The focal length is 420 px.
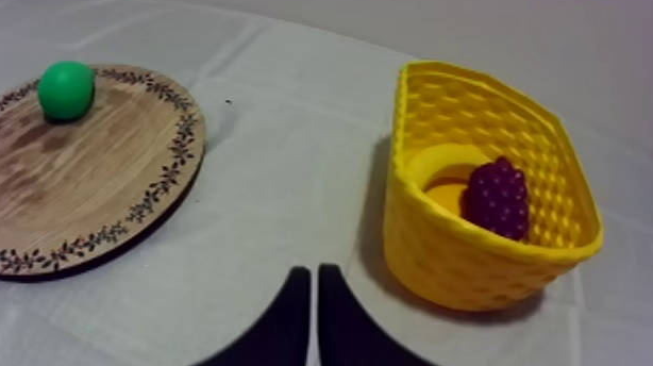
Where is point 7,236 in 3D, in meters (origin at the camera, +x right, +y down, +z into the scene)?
(-0.267, 0.044, 0.269)

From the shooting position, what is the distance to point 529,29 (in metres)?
0.56

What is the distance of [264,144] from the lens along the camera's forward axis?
0.41m

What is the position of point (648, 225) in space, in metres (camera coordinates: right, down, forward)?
(0.451, 0.058, 0.450)

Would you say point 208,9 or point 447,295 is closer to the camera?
point 447,295

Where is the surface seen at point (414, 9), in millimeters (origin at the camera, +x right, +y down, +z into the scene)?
(133, -266, 584)

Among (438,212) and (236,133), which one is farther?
(236,133)

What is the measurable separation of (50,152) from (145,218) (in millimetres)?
151

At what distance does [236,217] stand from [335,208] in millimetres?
88

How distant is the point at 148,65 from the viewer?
479mm

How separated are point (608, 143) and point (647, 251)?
0.24 metres

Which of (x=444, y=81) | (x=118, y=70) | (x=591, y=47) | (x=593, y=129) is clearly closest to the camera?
(x=444, y=81)

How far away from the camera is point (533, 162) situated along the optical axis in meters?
0.39

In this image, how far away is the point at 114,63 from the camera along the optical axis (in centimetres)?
47.2

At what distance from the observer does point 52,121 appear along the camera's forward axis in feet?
1.24

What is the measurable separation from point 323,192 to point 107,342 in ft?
0.75

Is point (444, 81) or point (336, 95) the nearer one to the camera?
point (444, 81)

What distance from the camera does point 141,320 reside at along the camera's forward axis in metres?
0.26

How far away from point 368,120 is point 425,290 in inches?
9.14

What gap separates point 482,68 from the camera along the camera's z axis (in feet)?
1.99

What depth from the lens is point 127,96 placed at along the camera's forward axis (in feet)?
1.39

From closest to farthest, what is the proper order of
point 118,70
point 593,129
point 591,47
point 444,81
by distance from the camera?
point 444,81, point 118,70, point 591,47, point 593,129

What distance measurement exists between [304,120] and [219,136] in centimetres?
9.7
